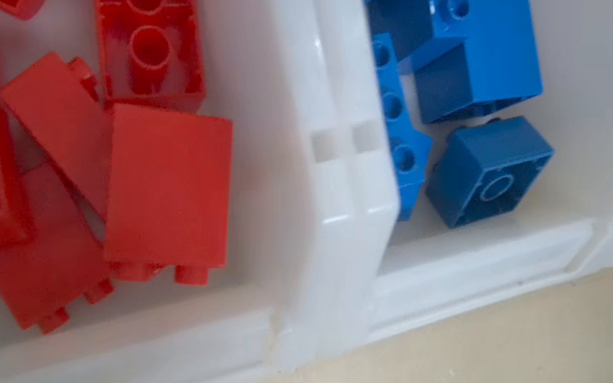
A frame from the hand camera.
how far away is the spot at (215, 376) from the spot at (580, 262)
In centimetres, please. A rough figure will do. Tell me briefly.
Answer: Going straight from the spot at (580, 262) to the spot at (215, 376) covers 14 cm.
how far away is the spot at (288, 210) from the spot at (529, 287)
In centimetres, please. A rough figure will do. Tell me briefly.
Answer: Going straight from the spot at (529, 287) to the spot at (288, 210) covers 11 cm.
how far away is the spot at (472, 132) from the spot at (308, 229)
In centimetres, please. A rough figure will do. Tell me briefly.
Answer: Going straight from the spot at (308, 229) to the spot at (472, 132) covers 10 cm.
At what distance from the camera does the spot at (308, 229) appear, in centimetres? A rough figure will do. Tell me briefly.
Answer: The spot at (308, 229) is at a depth of 12 cm.
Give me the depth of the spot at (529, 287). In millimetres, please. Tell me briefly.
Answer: The spot at (529, 287) is at a depth of 189 mm.
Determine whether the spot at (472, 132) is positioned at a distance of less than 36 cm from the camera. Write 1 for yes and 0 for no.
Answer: 1
